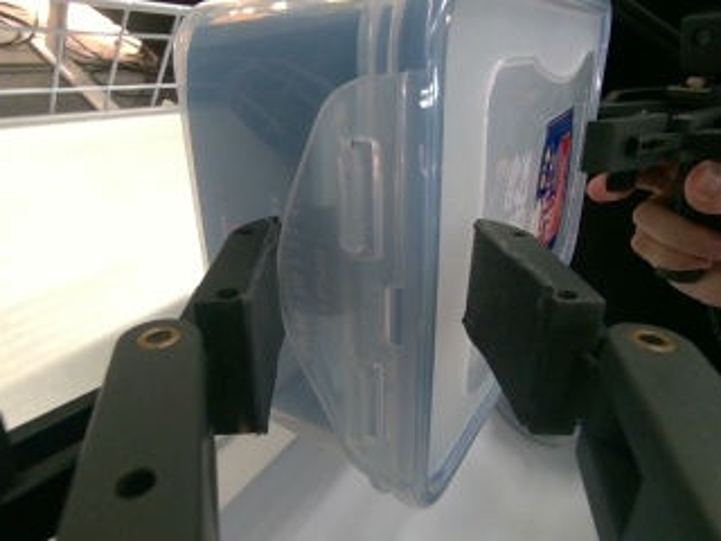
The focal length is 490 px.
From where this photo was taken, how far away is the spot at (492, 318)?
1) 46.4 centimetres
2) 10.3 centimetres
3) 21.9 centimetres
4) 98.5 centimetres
2)
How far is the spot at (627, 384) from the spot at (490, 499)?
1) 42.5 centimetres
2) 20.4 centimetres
1)
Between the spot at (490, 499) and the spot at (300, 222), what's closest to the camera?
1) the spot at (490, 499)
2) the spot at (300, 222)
2)
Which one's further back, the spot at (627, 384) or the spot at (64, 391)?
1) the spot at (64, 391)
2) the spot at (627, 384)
1)
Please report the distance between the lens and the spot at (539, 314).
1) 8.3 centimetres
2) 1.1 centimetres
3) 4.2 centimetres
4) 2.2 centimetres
1)
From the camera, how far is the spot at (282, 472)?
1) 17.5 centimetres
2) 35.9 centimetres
2)
